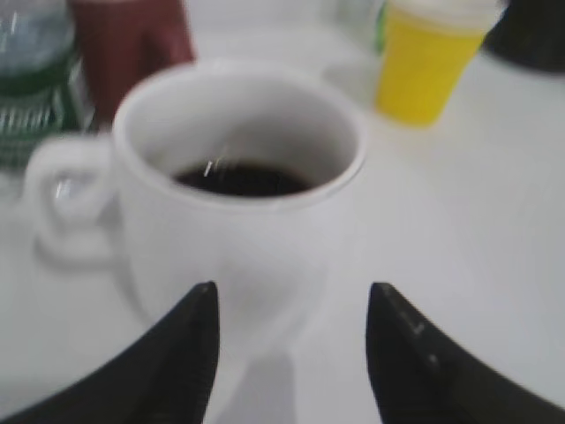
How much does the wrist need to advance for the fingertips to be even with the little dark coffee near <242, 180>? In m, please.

about 0.081 meters

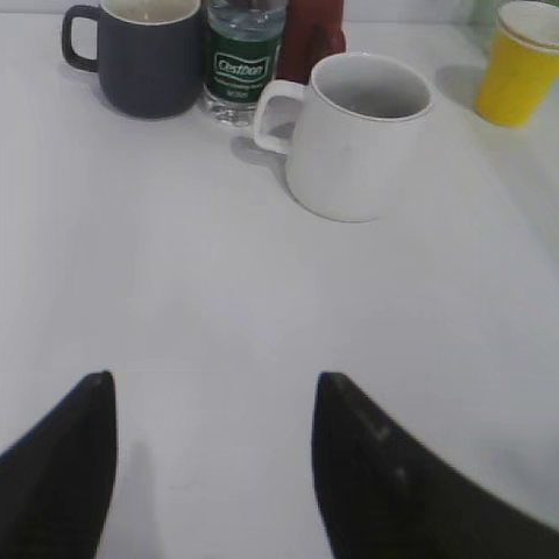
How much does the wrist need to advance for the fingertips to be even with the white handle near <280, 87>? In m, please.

about 0.311 meters

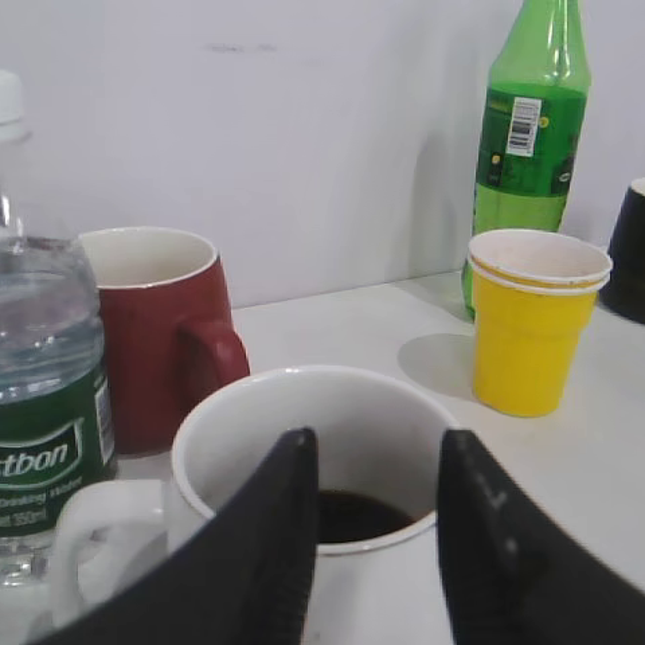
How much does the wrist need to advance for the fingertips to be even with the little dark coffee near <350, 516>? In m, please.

about 0.080 meters

